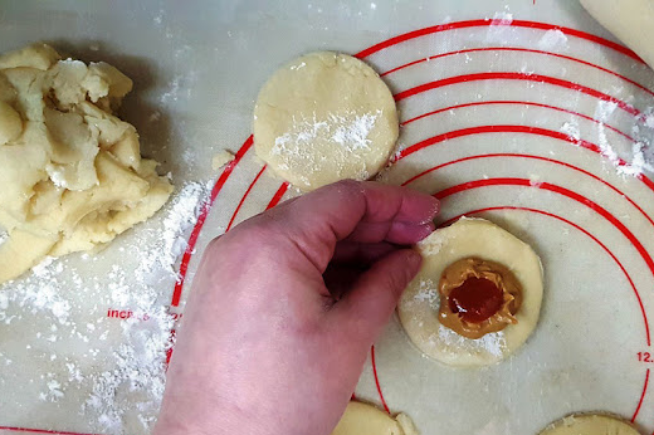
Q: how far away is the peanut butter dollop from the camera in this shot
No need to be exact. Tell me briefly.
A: Somewhere near 40 centimeters.
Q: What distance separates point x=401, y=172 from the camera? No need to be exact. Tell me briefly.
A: Close to 43 centimeters.
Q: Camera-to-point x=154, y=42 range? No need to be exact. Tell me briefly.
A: Close to 43 centimeters.
